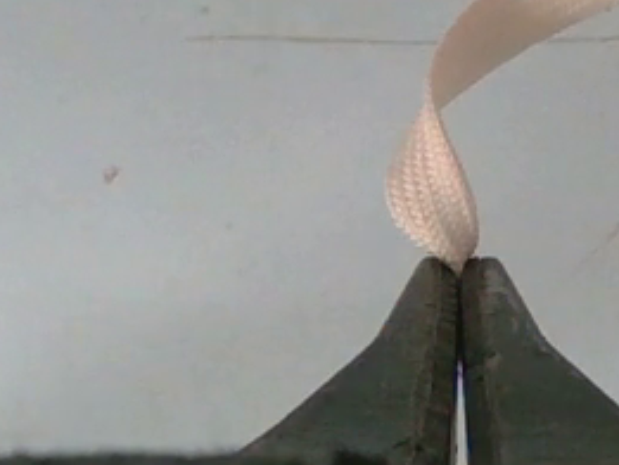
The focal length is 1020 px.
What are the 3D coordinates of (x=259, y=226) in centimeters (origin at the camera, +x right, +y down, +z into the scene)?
(-0.9, -0.1, 21.7)

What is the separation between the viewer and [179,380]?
0.793ft

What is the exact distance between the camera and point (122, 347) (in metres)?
0.241

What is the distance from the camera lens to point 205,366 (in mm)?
238

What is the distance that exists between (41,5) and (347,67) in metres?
0.061

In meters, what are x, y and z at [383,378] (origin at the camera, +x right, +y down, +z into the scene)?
(0.007, 0.014, 0.099)

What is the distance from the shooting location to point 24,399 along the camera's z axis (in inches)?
10.10

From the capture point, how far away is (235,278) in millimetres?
224

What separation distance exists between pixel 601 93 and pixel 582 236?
3.0 cm

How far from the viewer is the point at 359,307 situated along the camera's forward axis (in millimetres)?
220

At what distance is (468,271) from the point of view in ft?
0.441

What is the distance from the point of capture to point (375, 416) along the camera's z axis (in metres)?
0.089

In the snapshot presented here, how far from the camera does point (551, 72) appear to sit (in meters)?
0.185

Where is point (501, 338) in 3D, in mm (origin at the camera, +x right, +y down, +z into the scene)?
(21, 11, 108)
